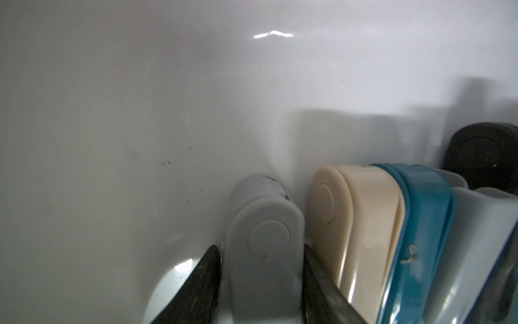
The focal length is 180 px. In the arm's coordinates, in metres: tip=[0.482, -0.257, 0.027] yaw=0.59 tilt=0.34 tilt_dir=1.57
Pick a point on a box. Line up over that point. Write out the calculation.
Box: at (112, 112)
Where the gripper would land: (258, 257)
Offset right in the picture ≈ -0.060 m
Offset up in the picture ≈ 0.070 m
Picture right, in the arm's axes = (cos(yaw), sin(yaw)) = (cos(0.59), sin(0.59)) = (0.831, 0.556)
Picture up, in the arm's axes = (-sin(yaw), cos(yaw)) = (-0.556, 0.831)
Move = offset right * picture right + offset up * picture up = -0.060 * (0.831, 0.556) + 0.070 * (-0.556, 0.831) = (-0.089, 0.025) m
Target = tip + move = (0.482, -0.257) + (-0.089, 0.025) = (0.393, -0.232) m
Distance to move = sqrt((-0.089)^2 + 0.025^2) = 0.092 m
Already lined up (within 0.02 m)? 0.092 >= 0.02, so no
